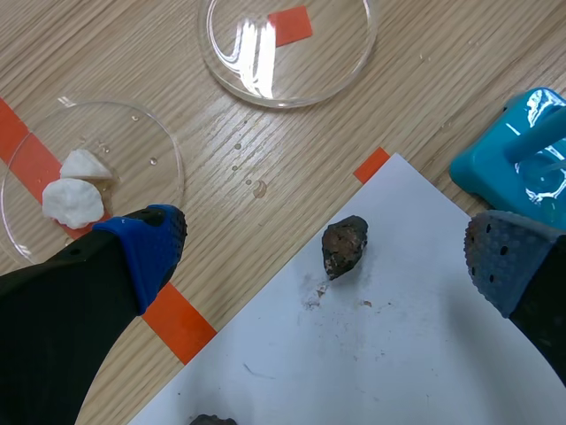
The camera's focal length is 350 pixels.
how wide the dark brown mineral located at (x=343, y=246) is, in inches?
Around 0.7in.

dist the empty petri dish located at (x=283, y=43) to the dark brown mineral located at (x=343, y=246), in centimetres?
Around 11.2cm.

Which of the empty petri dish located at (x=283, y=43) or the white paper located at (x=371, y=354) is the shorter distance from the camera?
The white paper.

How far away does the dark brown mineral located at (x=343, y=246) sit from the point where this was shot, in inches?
Around 5.5in.

